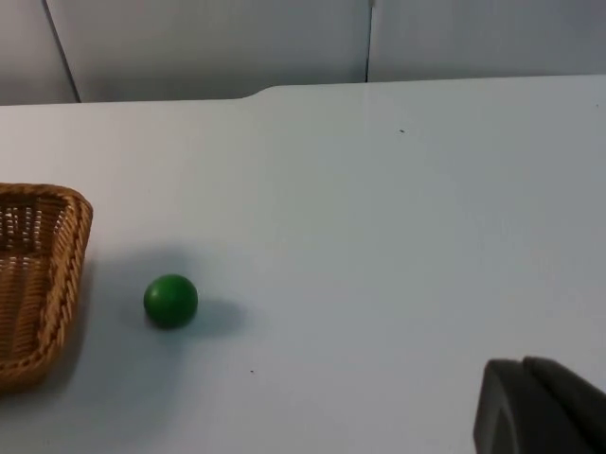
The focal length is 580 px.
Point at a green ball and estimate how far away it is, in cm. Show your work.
Position in the image: (171, 297)
Edges: (144, 301), (197, 301)
Size in pixels = 197 − 144 = 53 px
True size ≈ 4.2 cm
Depth = focal length × true size ÷ size in pixels = 580 × 4.2 ÷ 53 = 46.0 cm
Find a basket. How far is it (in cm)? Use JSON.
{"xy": [44, 218], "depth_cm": 51.8}
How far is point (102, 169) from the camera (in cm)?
64.4
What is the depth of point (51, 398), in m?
0.44
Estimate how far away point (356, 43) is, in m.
0.75
